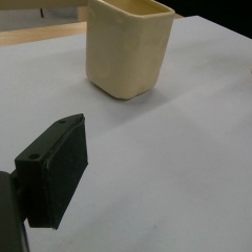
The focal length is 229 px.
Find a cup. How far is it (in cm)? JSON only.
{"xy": [128, 47], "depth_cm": 25.0}
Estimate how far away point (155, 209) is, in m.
0.198
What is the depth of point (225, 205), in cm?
21.6
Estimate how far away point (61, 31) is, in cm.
47.7
